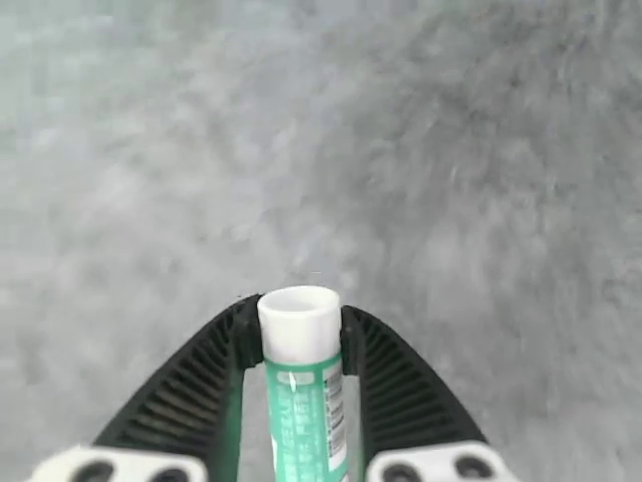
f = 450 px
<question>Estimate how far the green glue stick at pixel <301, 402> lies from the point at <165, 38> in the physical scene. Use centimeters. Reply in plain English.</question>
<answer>11.1 cm</answer>
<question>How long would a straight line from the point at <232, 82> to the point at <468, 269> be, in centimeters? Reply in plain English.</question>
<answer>Approximately 10.2 cm.</answer>
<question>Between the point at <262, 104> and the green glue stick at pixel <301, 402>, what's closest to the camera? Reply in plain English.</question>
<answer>The green glue stick at pixel <301, 402> is in front.</answer>
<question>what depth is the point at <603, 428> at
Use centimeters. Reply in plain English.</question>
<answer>Approximately 18.9 cm.</answer>
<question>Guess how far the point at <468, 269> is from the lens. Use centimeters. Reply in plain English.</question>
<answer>Estimated at 16.3 cm.</answer>
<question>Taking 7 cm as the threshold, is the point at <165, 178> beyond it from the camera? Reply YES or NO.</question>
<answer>YES.</answer>
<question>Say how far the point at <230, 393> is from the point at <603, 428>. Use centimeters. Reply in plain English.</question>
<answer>Around 17.2 cm, point to point.</answer>
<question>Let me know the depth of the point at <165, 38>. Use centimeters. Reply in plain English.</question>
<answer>I'd say 13.4 cm.</answer>
